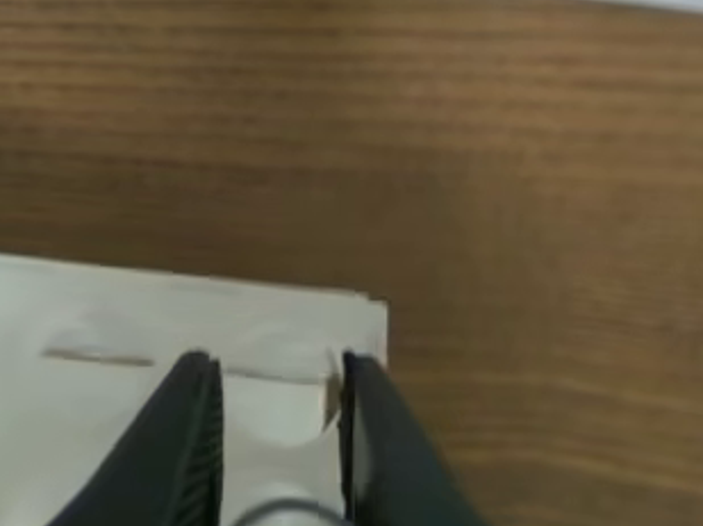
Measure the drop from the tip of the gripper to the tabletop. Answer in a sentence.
The drop is 11.1 cm.
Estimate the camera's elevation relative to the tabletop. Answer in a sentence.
It's 21.2 cm up.
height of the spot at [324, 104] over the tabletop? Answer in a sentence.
Its height is 0.0 cm.
